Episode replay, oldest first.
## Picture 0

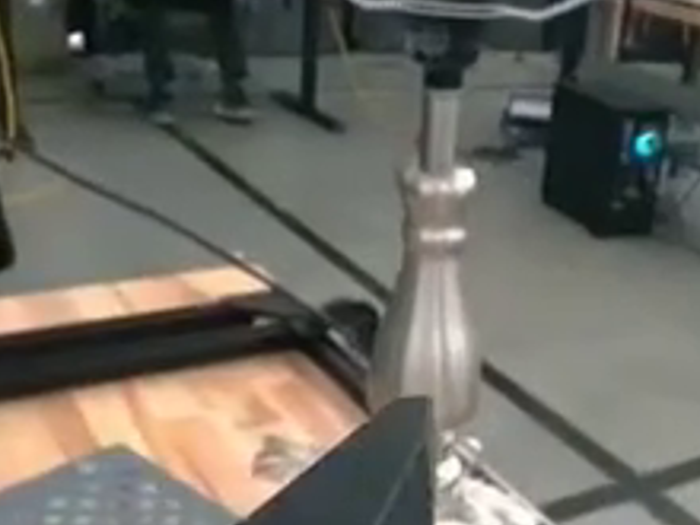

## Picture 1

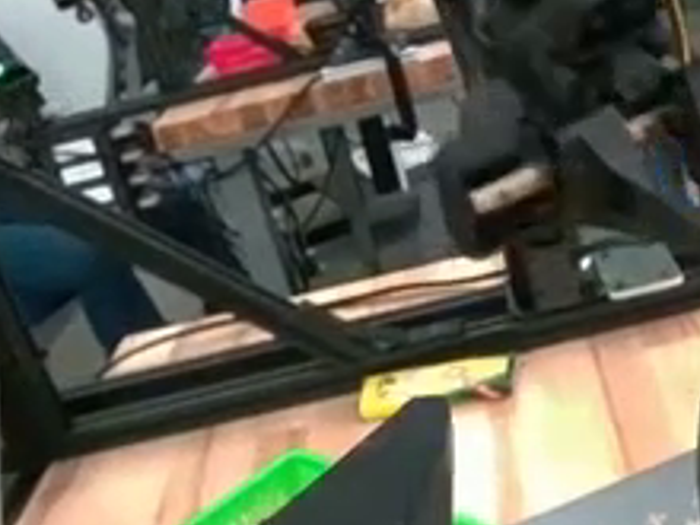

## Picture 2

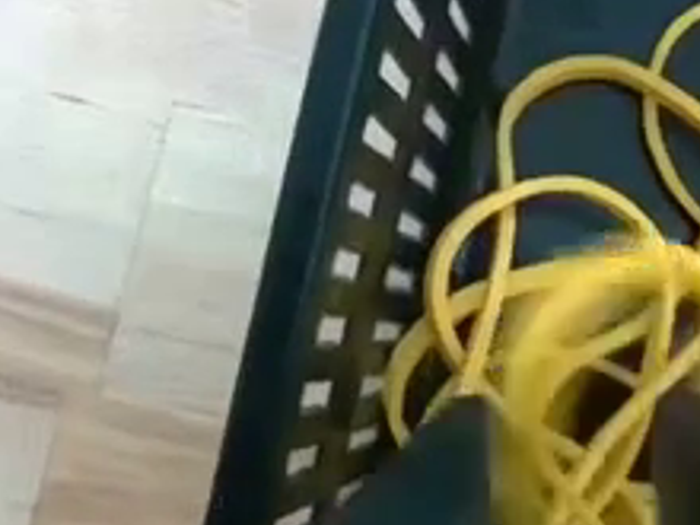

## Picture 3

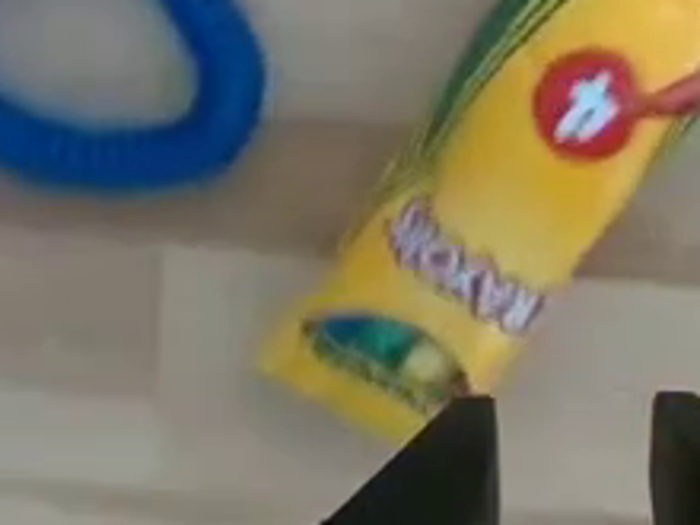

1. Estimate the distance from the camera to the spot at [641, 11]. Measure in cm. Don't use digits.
Thirteen centimetres.
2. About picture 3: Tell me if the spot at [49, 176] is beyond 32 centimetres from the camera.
No.
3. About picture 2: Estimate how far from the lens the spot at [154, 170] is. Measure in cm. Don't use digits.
Sixteen centimetres.
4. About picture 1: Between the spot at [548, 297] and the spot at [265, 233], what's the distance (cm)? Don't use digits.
One hundred twenty-two centimetres.
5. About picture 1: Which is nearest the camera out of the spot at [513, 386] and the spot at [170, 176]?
The spot at [513, 386].
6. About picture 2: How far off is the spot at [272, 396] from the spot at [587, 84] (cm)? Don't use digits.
Seven centimetres.
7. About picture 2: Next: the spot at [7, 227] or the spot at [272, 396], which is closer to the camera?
The spot at [272, 396].
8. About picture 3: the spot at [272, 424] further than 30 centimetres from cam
No.
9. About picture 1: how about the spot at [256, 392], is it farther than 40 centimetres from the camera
Yes.
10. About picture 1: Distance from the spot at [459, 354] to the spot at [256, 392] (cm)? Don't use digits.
Fourteen centimetres.
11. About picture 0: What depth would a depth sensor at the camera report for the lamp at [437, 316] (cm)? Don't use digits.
Fifty-three centimetres.
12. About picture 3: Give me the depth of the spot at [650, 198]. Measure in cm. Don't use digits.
Seventeen centimetres.
